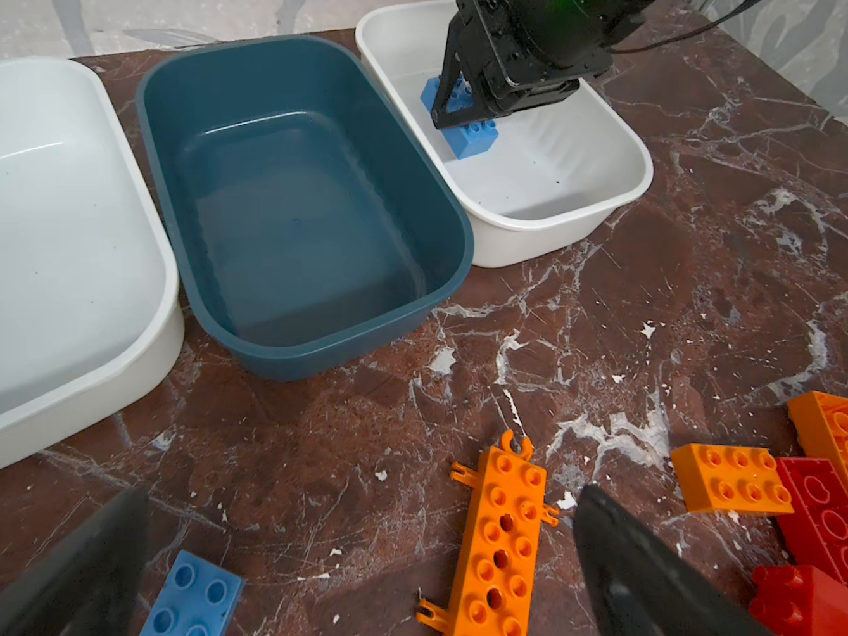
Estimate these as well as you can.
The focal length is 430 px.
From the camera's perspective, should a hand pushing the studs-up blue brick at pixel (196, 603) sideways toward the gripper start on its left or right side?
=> left
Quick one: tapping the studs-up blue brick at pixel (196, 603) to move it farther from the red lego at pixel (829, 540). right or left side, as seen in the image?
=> right
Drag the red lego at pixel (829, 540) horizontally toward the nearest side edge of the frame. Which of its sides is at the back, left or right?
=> left
